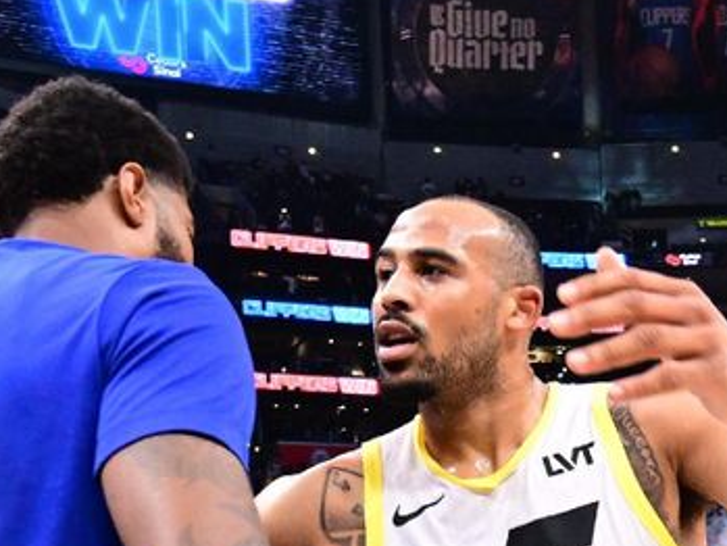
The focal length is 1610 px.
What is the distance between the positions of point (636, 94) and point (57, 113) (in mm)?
56109

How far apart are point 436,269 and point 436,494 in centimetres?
48

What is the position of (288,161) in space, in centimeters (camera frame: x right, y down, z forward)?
(-251, -371, 5452)

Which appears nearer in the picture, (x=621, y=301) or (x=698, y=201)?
(x=621, y=301)

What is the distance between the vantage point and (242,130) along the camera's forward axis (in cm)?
5479

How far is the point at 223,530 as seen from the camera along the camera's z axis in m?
1.77

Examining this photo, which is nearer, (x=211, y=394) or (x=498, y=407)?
(x=211, y=394)

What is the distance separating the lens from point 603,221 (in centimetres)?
5681

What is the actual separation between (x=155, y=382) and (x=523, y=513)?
1553 millimetres

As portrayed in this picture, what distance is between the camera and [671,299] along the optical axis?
2.24 m

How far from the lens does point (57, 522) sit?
1.86 meters

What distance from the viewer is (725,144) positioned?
188 feet

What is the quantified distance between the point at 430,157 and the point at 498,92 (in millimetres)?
3302

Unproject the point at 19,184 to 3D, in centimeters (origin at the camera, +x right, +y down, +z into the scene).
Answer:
(-48, -12, 226)

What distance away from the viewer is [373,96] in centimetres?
5617

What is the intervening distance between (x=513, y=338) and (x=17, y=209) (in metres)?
1.54

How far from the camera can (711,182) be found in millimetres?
57202

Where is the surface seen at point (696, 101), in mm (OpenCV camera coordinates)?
(11617, -5963, 56590)

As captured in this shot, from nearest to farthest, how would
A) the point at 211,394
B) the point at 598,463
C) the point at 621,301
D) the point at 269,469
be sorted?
the point at 211,394 < the point at 621,301 < the point at 598,463 < the point at 269,469

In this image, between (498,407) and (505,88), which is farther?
(505,88)

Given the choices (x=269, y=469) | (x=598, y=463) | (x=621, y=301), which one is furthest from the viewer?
(x=269, y=469)

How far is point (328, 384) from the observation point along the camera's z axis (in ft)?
172

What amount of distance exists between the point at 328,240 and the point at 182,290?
166 feet
